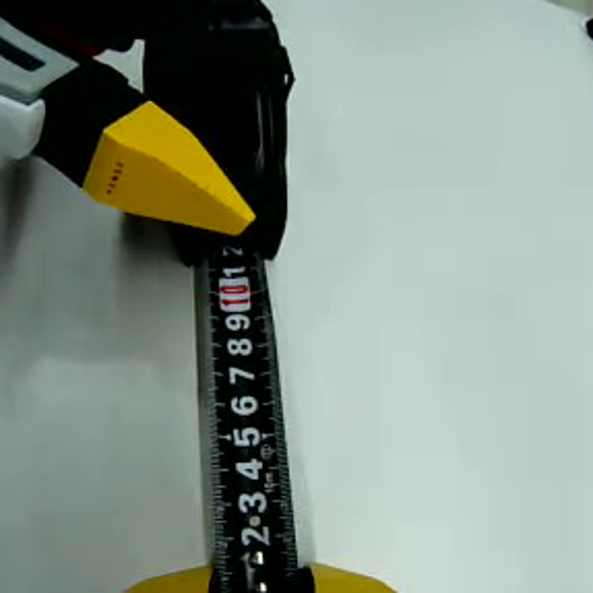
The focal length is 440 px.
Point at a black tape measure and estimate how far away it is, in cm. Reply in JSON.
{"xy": [253, 563], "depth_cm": 10.5}
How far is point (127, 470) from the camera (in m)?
0.14
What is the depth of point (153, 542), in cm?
13.1
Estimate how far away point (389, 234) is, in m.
0.17
